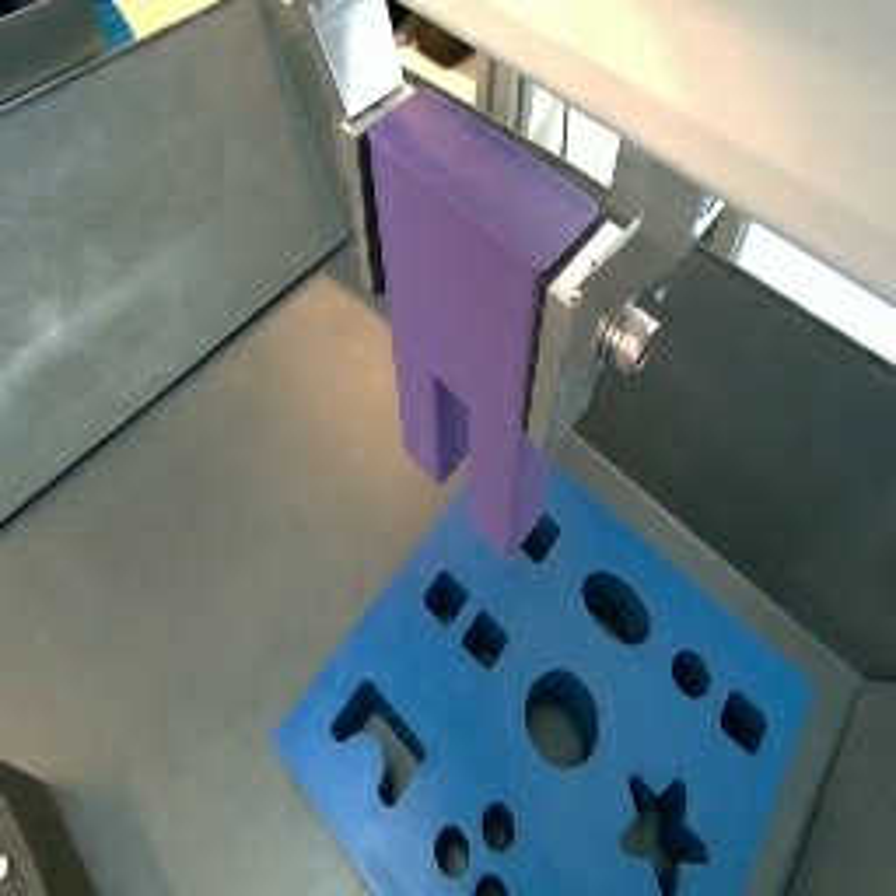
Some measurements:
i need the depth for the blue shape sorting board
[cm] 35.8 centimeters.
